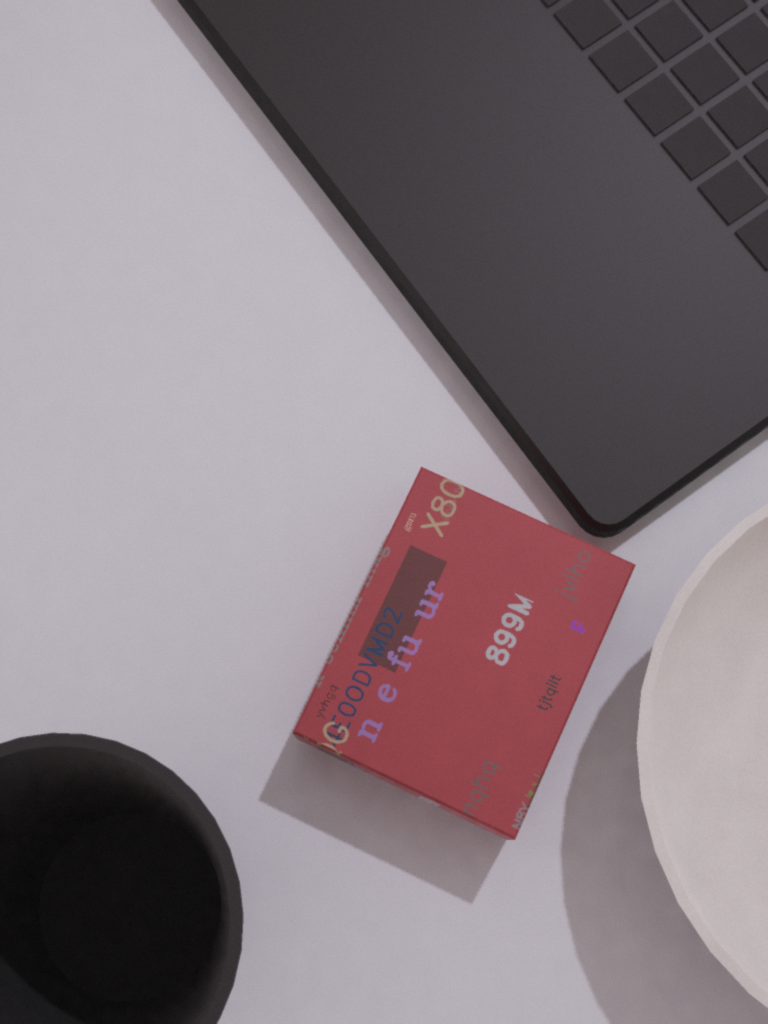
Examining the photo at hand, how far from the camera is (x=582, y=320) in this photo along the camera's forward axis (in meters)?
0.439

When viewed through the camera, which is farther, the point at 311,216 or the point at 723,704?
the point at 311,216

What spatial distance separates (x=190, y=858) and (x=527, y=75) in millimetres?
268

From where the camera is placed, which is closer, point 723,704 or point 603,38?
point 723,704

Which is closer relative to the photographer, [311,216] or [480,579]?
[480,579]

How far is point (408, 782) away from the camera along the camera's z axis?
39.2cm

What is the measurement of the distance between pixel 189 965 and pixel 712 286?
0.849 ft

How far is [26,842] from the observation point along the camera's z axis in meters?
0.381

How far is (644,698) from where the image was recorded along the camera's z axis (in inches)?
15.09

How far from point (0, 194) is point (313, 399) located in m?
0.125

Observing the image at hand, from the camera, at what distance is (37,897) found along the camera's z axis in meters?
0.404

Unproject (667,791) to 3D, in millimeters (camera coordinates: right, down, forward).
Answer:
(79, 78, 391)

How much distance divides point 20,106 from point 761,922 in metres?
0.345

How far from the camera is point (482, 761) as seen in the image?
15.49 inches

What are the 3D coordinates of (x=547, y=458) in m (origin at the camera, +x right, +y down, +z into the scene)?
(0.050, -0.016, 0.429)

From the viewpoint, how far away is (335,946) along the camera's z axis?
0.407 m

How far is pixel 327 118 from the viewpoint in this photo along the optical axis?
1.491 feet

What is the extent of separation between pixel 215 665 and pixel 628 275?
0.177m

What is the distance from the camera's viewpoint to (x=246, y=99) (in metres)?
0.469

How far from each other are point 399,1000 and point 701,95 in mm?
297

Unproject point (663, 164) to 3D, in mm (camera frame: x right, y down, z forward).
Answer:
(90, -112, 452)
